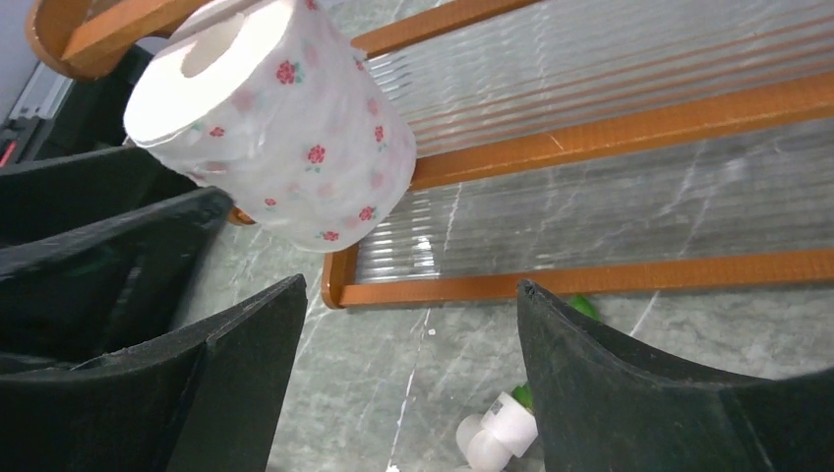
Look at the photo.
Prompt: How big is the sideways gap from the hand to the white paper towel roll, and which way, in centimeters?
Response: left by 6.4

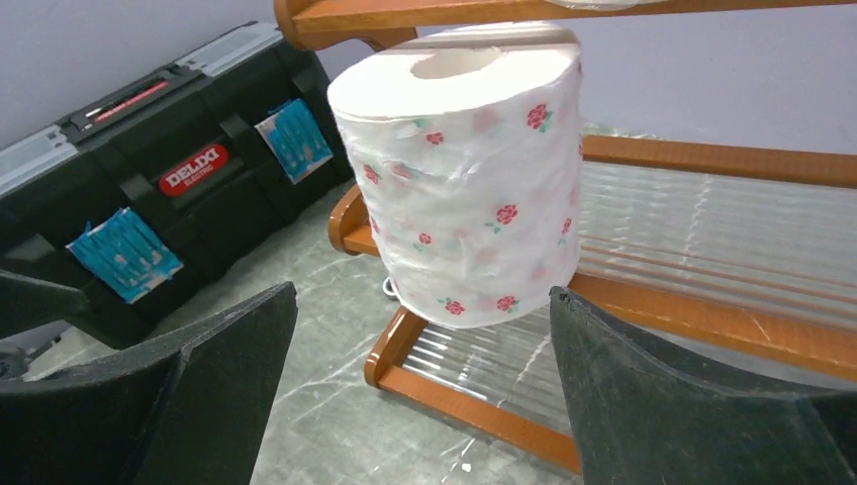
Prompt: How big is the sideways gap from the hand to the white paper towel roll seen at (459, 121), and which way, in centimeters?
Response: right by 1.4

